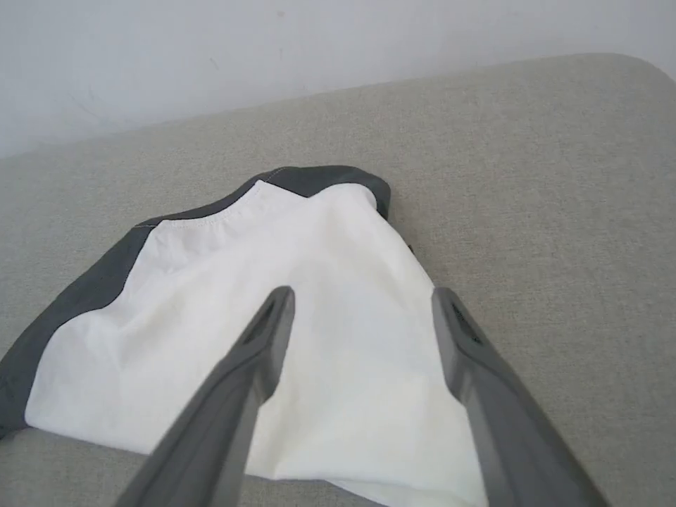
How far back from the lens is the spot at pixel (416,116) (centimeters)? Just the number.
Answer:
35.6
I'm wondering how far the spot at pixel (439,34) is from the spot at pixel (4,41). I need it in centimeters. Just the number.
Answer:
62.7
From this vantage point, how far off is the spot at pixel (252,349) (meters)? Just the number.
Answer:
0.083
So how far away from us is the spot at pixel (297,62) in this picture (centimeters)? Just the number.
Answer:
51.8
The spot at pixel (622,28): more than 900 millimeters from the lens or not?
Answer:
Nope.
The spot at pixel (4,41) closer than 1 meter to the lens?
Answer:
Yep.
